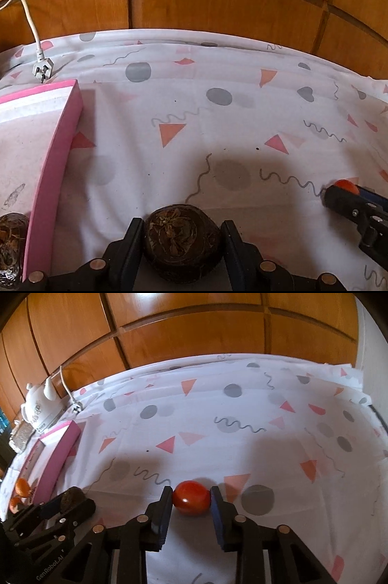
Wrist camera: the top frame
The breadth of the dark brown round fruit located at column 182, row 244 is about 3.9 centimetres.
When the dark brown round fruit located at column 182, row 244 and the cloth located at column 218, row 121 are compared by distance to the camera, the closer is the dark brown round fruit.
The dark brown round fruit located at column 182, row 244 lies at a distance from the cloth located at column 218, row 121 of about 13.7 centimetres.
